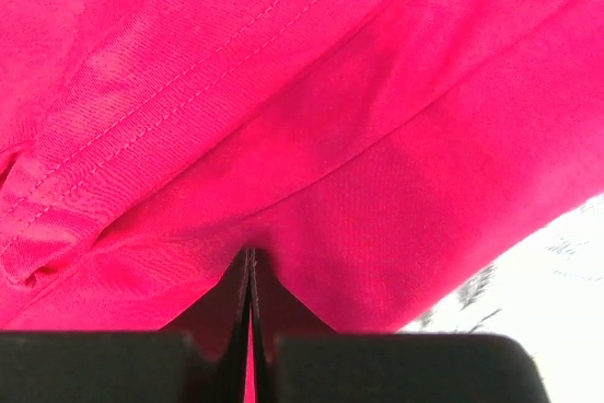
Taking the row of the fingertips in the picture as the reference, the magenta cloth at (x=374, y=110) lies above it.
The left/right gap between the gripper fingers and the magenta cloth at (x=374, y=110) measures 37 mm to the right.
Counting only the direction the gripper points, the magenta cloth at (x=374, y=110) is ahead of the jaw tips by 23 mm.
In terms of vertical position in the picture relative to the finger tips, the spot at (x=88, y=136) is further up.
